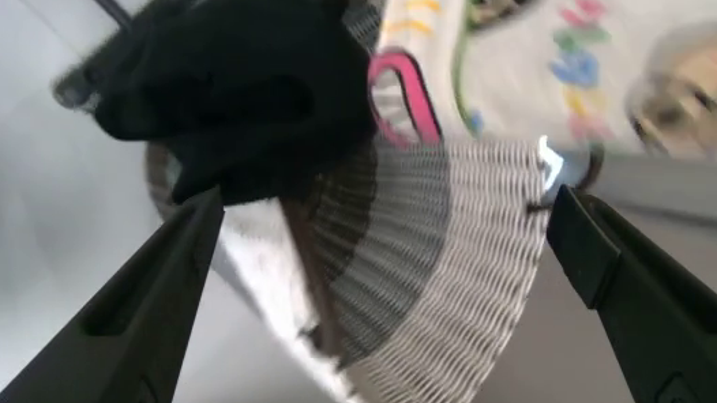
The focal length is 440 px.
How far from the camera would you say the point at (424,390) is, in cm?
53.0 cm

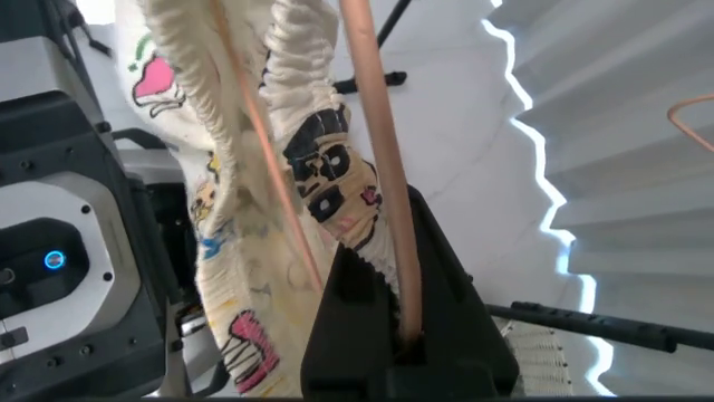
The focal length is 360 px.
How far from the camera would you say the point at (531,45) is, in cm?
134.1 cm

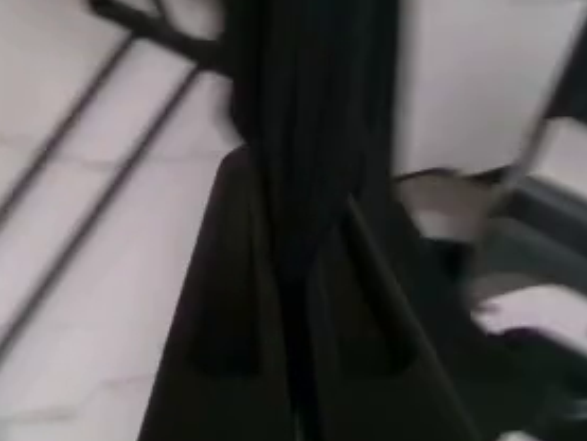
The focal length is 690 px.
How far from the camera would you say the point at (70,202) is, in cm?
106.8 cm

